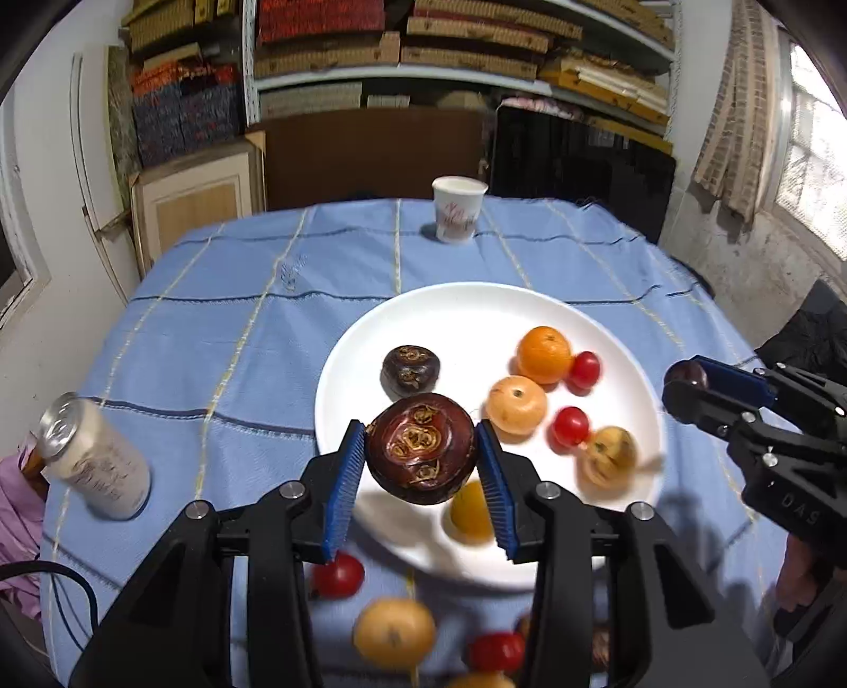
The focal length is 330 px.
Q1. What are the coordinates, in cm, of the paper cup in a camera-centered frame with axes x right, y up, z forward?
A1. (4.8, 19.5, 37.7)

